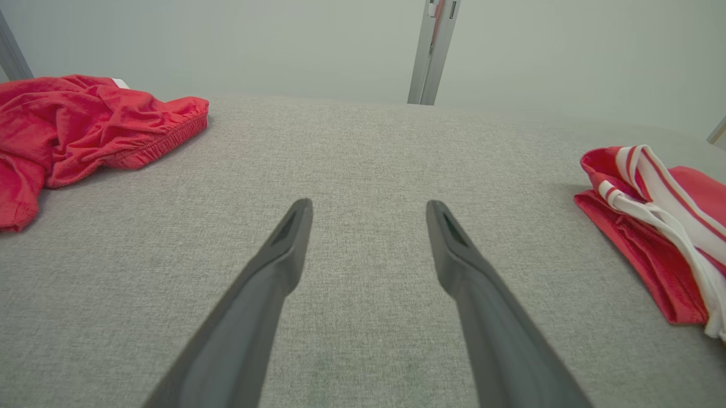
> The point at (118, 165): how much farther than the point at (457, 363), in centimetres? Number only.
8
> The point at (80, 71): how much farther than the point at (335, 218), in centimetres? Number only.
43
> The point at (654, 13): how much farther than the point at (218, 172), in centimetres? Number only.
38
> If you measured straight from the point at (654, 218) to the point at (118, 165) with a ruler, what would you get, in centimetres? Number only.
45
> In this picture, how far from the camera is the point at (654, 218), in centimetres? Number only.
21
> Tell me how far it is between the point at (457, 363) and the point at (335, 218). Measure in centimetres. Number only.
13
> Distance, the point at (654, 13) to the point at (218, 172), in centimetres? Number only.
105
